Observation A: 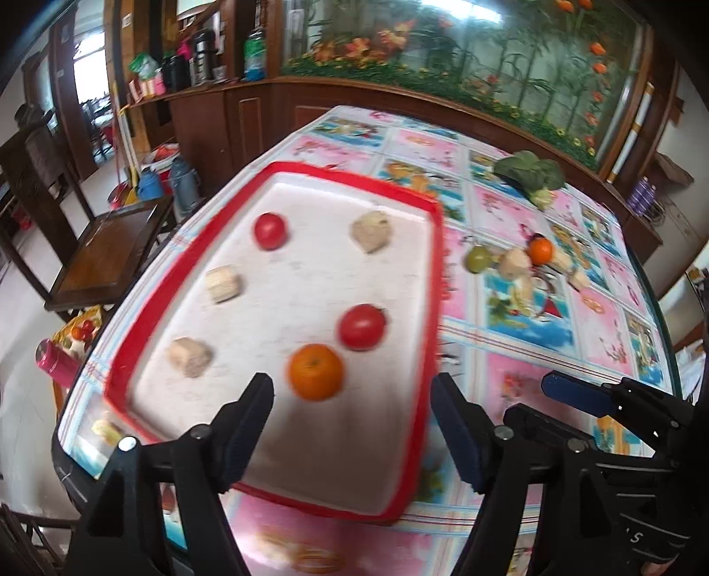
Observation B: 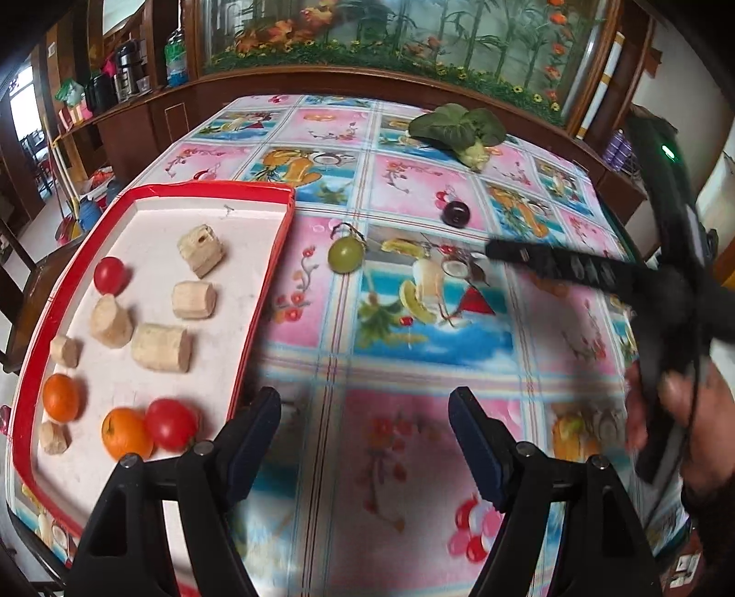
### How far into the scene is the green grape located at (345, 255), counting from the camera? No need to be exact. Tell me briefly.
The depth is 19 centimetres.

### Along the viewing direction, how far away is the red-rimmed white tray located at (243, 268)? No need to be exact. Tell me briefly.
Looks like 20 centimetres.

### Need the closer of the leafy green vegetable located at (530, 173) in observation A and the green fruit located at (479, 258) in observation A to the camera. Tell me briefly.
The green fruit, I think.

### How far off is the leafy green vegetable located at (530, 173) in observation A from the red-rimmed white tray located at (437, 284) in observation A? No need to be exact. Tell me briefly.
I get 35 centimetres.

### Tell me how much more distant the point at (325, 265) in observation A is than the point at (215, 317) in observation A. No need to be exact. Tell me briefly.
4 centimetres farther.

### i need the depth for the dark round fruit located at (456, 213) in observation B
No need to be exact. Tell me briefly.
Approximately 24 centimetres.

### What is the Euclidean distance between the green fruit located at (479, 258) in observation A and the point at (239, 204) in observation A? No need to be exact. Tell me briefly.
Looks like 24 centimetres.

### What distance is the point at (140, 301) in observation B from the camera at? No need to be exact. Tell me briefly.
Maybe 17 centimetres.

